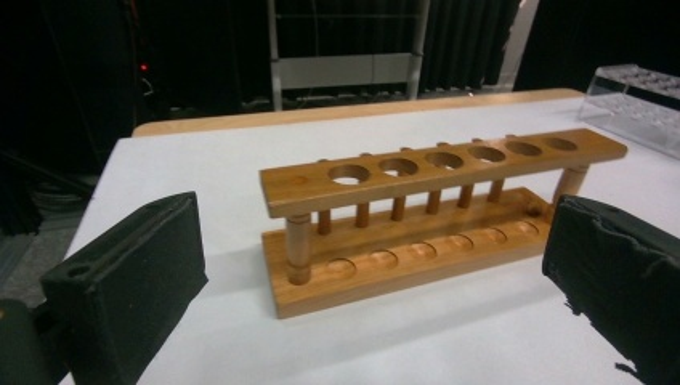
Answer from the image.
- Please tell me the depth of the spot at (x=573, y=348) as seen from the camera. (in cm) A rough figure will do. Write numbers in words.
- twenty centimetres
- Tell me which of the spot at (x=465, y=82) and the wooden rack at (x=433, y=217) is more distant from the lens.
- the spot at (x=465, y=82)
- Distance of the spot at (x=100, y=58) from the lens (cm)? A rough figure will do. Write numbers in words.
- one hundred fourteen centimetres
- From the camera's point of view, which is nearer: the spot at (x=409, y=37) or the spot at (x=327, y=222)?
- the spot at (x=327, y=222)
- The spot at (x=218, y=368): more than 30 centimetres from the lens or not?
- no
- What is the distance between the camera and the spot at (x=164, y=289) (cm)? A rough figure will do. Write numbers in words.
- seven centimetres
- How far from the wooden rack at (x=433, y=217) is the spot at (x=409, y=37) (cm)? A rough figure will do. Write numbers in words.
- two hundred twenty-six centimetres
